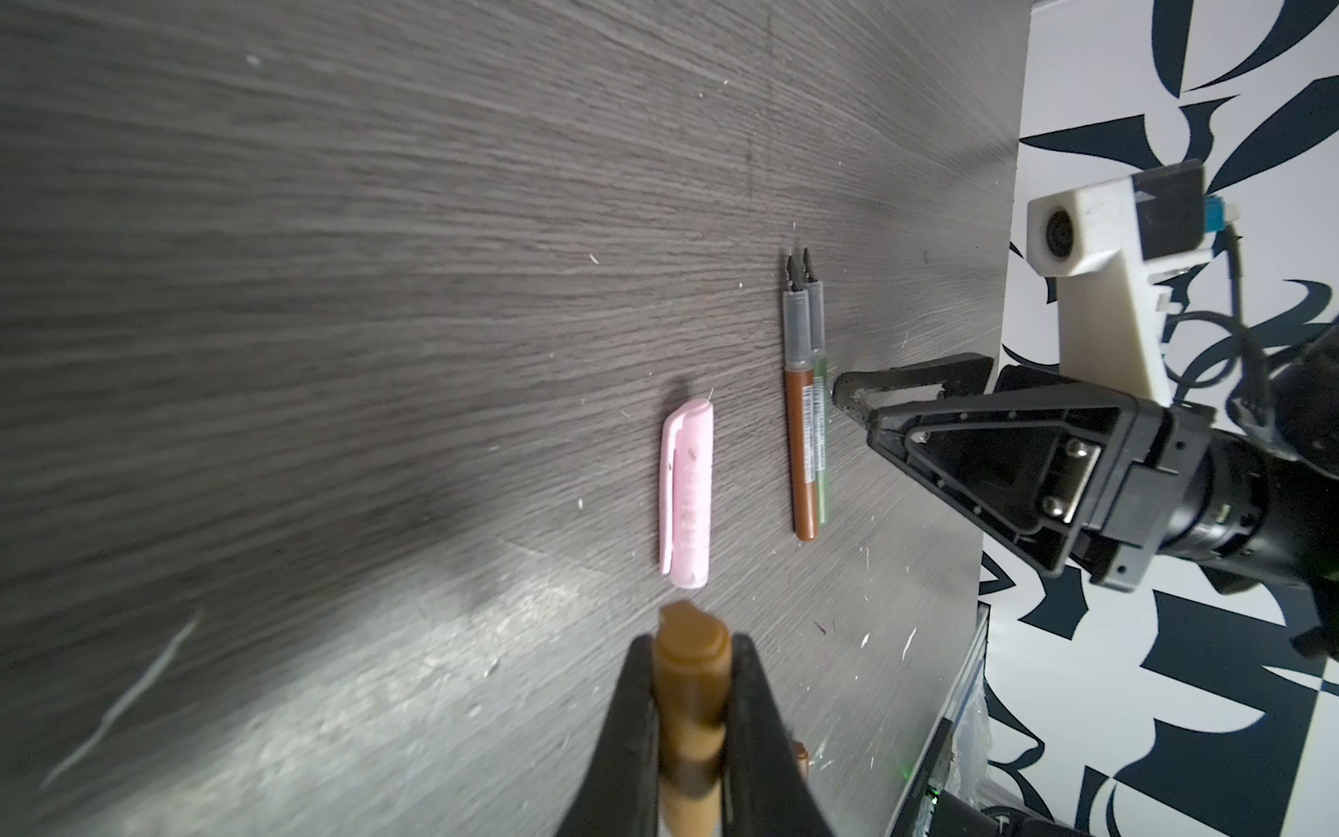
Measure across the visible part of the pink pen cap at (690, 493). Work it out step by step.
True size: about 1.7 cm
Endpoints: (659, 493), (711, 494)
Apparent size = sqrt((711 - 659)^2 + (494 - 493)^2) = 52 px
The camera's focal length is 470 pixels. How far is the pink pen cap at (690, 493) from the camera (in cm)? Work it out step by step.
Distance from the camera = focal length * true size / apparent size = 470 * 1.7 / 52 = 15.4 cm
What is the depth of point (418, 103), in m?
0.09
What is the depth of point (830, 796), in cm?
29.7
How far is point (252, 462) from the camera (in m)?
0.08
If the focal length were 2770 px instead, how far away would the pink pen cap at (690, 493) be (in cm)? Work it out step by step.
Distance from the camera = focal length * true size / apparent size = 2770 * 1.7 / 52 = 90.6 cm
